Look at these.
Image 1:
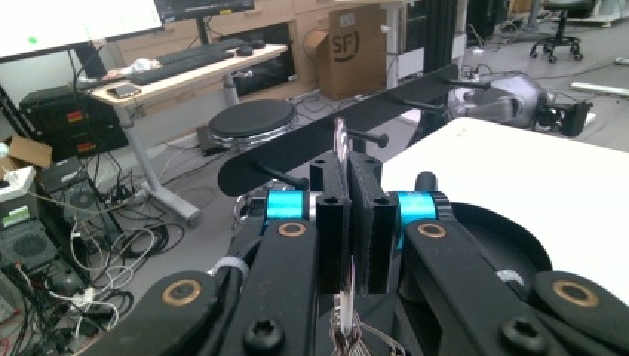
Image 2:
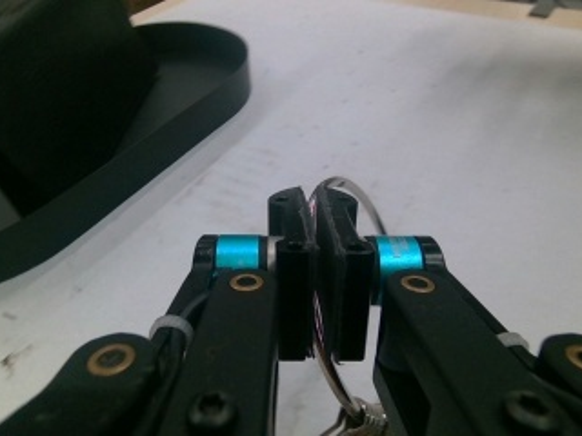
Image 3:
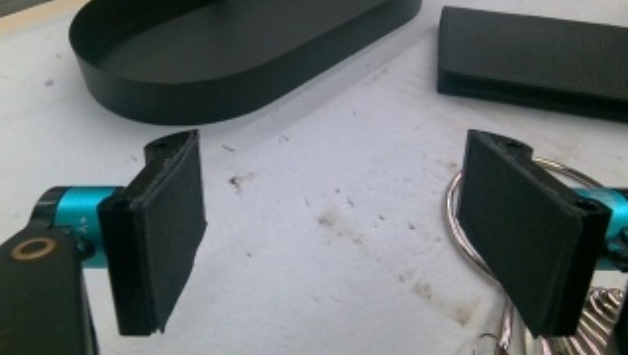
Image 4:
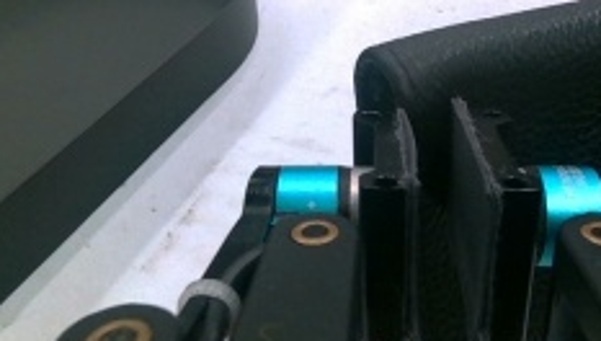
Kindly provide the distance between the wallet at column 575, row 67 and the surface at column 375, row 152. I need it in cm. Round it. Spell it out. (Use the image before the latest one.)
fourteen centimetres
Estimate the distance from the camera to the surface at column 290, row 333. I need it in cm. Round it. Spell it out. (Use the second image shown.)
nine centimetres
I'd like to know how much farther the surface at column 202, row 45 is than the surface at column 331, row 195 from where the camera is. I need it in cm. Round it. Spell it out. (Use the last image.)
thirteen centimetres
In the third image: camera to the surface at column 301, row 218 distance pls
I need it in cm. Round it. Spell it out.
twenty centimetres
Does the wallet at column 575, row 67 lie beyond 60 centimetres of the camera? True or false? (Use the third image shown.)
false
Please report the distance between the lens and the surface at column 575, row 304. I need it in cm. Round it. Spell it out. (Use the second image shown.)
eighteen centimetres
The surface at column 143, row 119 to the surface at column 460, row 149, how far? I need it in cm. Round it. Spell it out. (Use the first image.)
one hundred forty-six centimetres
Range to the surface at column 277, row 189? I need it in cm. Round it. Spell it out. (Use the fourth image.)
eight centimetres
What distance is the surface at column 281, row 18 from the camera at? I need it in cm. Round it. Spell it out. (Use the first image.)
two hundred forty-one centimetres
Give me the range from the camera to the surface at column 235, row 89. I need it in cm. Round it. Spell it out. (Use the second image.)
twenty-nine centimetres
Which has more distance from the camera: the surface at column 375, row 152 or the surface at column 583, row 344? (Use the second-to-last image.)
the surface at column 375, row 152
